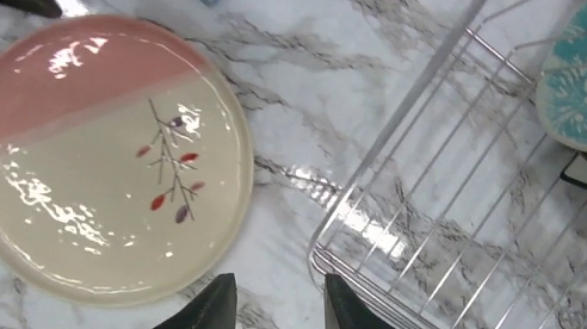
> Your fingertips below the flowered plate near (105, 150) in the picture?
yep
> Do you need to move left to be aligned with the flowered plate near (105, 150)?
yep
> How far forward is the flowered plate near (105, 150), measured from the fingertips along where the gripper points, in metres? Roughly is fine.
0.18 m
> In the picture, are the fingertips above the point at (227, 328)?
yep
